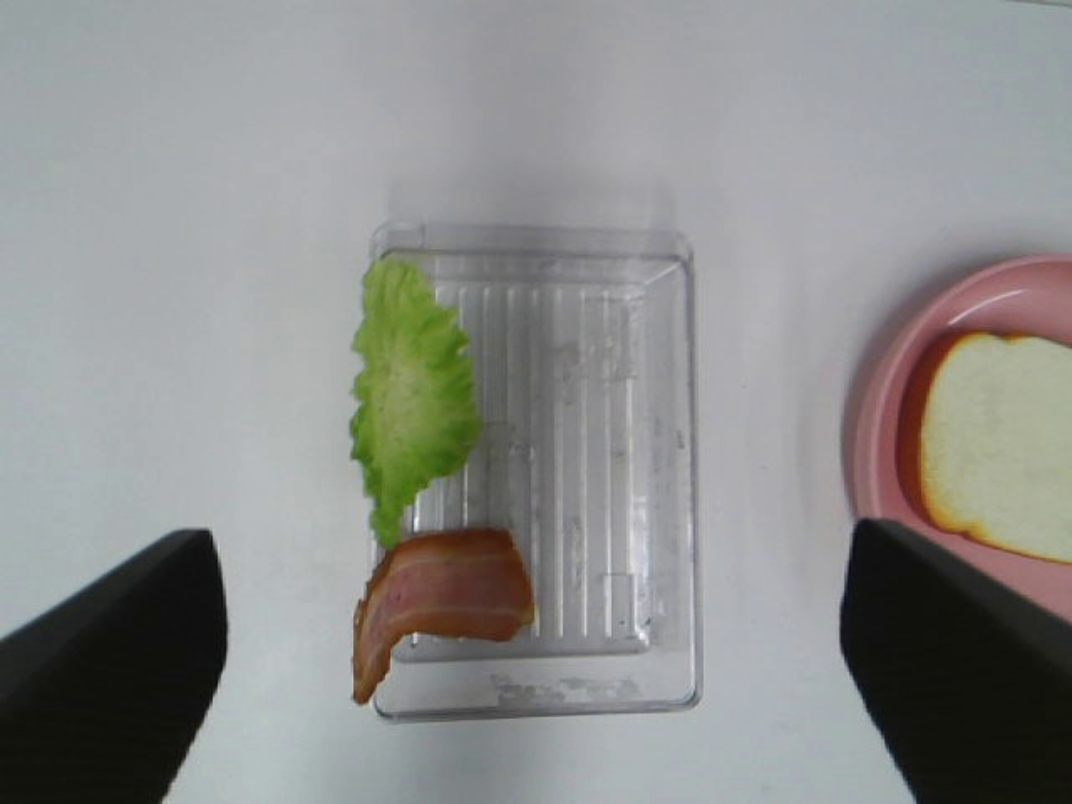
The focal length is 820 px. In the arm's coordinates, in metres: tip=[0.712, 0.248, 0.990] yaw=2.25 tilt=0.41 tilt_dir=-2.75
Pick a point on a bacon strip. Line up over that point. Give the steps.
Bacon strip: pixel (456, 582)
Spot straight below the gripper: (451, 450)
Error right in the picture ~ 0.003 m
Error up in the picture ~ -0.058 m
Picture right, in the arm's axes = (cos(yaw), sin(yaw)) = (cos(2.25), sin(2.25)) = (-0.628, 0.778)
Picture up, in the arm's axes = (-sin(yaw), cos(yaw)) = (-0.778, -0.628)
Move = error right * picture right + error up * picture up = 0.003 * (-0.628, 0.778) + (-0.058) * (-0.778, -0.628) = (0.043, 0.039) m
Goal = tip + move = (0.712, 0.248) + (0.043, 0.039) = (0.755, 0.287) m
Distance to move = sqrt(0.043**2 + 0.039**2) = 0.058 m
Lined up before moving (within 0.02 m)? 0.058 >= 0.02, so no
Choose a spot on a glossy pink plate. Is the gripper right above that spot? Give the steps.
Glossy pink plate: pixel (1022, 297)
Spot straight below the gripper: (451, 450)
Error right in the picture ~ 0.275 m
Error up in the picture ~ 0.078 m
Picture right, in the arm's axes = (cos(yaw), sin(yaw)) = (cos(2.25), sin(2.25)) = (-0.628, 0.778)
Picture up, in the arm's axes = (-sin(yaw), cos(yaw)) = (-0.778, -0.628)
Move = error right * picture right + error up * picture up = 0.275 * (-0.628, 0.778) + 0.078 * (-0.778, -0.628) = (-0.233, 0.165) m
Goal = tip + move = (0.712, 0.248) + (-0.233, 0.165) = (0.479, 0.413) m
Distance to move = sqrt((-0.233)**2 + 0.165**2) = 0.286 m
Lined up (within 0.02 m)? 0.286 >= 0.02, so no
